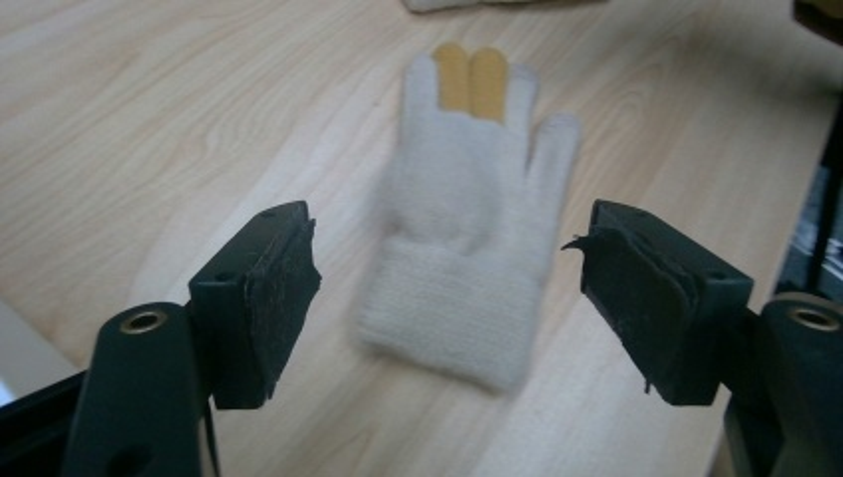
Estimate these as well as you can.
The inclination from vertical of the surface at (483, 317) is 83 degrees.
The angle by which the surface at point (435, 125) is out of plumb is 67 degrees.
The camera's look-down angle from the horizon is 62 degrees.
